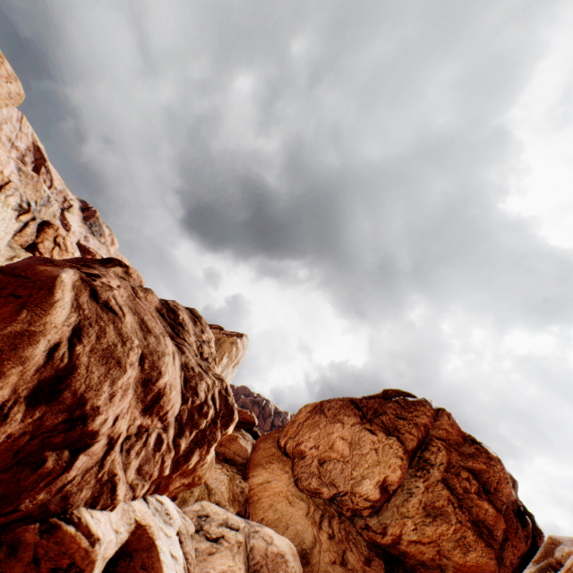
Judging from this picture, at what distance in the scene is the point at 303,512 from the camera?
27359 millimetres

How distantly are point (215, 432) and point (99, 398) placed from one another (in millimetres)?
8369

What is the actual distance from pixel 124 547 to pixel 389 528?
22.6 metres

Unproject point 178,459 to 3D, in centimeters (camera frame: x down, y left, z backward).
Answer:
(894, 557, -1479)

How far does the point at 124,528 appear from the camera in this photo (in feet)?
35.5

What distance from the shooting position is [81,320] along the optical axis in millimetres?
10992

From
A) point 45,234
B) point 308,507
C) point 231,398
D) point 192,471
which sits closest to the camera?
point 192,471

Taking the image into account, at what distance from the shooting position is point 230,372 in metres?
38.6

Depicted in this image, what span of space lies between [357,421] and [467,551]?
12.0 meters

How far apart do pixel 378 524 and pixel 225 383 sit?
62.5 feet

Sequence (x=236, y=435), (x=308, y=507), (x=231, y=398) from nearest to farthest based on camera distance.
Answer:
(x=231, y=398)
(x=308, y=507)
(x=236, y=435)

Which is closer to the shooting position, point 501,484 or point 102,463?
point 102,463

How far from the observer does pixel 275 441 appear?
34.0 meters

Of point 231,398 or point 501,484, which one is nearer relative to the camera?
point 231,398

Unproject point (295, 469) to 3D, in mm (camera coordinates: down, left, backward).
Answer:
(19052, -978, -29812)

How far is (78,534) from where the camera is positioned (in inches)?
353

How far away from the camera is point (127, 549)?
34.6 ft

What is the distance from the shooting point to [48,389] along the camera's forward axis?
921 centimetres

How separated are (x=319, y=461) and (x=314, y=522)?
16.4 feet

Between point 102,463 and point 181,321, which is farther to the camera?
point 181,321

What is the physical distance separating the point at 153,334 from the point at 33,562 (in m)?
8.43

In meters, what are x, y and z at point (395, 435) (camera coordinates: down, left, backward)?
(13.78, -10.06, -26.48)

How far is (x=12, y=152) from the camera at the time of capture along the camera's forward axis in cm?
7444
